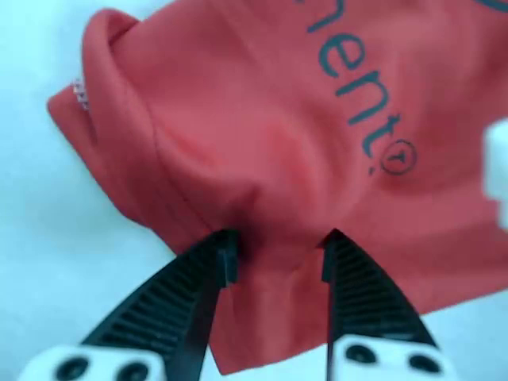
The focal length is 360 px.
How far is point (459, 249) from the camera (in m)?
0.139
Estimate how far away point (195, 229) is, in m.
0.133
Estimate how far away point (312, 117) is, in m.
0.117
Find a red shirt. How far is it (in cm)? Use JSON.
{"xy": [263, 119], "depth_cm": 11.7}
